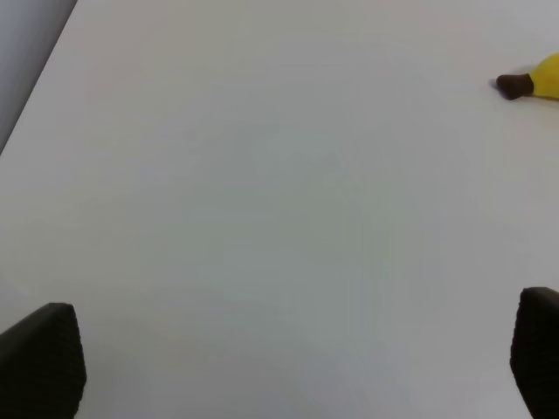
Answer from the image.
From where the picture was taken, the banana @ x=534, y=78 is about four hundred eighty-five millimetres away.
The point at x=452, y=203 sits four hundred thirty-three millimetres from the camera.
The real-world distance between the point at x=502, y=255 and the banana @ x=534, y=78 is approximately one hundred eighty-one millimetres.
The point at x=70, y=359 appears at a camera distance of one hundred fourteen millimetres.
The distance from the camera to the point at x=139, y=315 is three hundred seventy-three millimetres.
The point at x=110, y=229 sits four hundred eight millimetres from the camera.
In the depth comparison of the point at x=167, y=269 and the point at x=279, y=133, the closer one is the point at x=167, y=269.
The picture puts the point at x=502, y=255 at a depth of four hundred ten millimetres.
